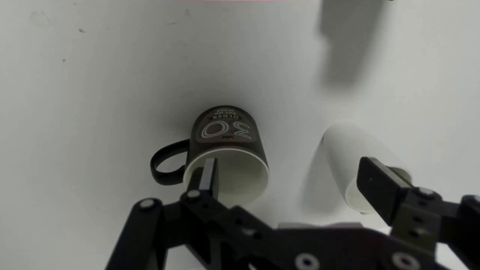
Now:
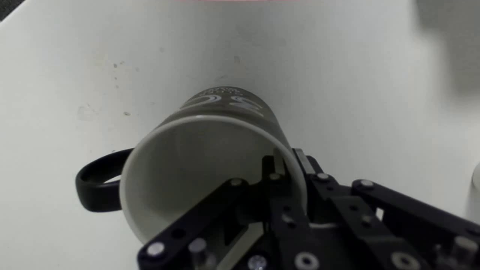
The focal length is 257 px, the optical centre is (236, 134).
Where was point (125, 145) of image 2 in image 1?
[78, 61]
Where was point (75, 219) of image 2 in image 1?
[19, 111]
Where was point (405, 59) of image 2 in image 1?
[305, 50]
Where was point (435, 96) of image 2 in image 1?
[316, 80]
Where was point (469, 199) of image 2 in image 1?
[318, 148]
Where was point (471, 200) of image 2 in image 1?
[318, 149]
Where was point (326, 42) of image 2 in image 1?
[257, 21]
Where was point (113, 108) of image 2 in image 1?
[69, 23]
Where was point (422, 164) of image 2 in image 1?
[297, 122]
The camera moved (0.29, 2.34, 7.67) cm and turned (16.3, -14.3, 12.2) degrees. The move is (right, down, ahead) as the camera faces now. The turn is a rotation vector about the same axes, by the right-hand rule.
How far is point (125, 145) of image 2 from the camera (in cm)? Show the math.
Same point in image 1: (78, 61)
Lens distortion: small
With the camera's turn undone = (78, 61) rotated by (-16.3, 14.3, -12.2) degrees = (155, 163)
Parallax in x = 155 - 125 = 30 px
Pixels from centre = 155 - 236 = -81 px
Depth = (focal length * move right - pixels from centre * move ahead) / parallax = (257 * 0.29 - (-81) * 7.67) / 30 = (74.53 - (-621.27)) / 30 = 695.8 / 30 = 23.2 cm
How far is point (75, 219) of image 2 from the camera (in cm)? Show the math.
Same point in image 1: (19, 111)
Lens distortion: small
With the camera's turn undone = (19, 111) rotated by (-16.3, 14.3, -12.2) degrees = (113, 218)
Parallax in x = 113 - 75 = 38 px
Pixels from centre = 113 - 236 = -123 px
Depth = (focal length * move right - pixels from centre * move ahead) / parallax = (257 * 0.29 - (-123) * 7.67) / 38 = (74.53 - (-943.41)) / 38 = 1017.94 / 38 = 26.8 cm
